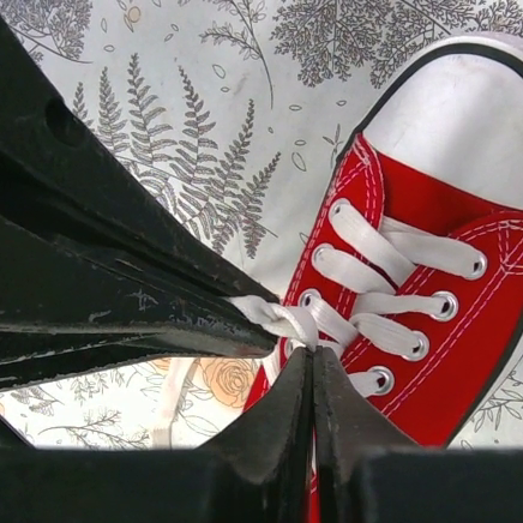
The arm's lateral step to align the jaws with the shoe near <433, 264> is 1.5 inches to the right.
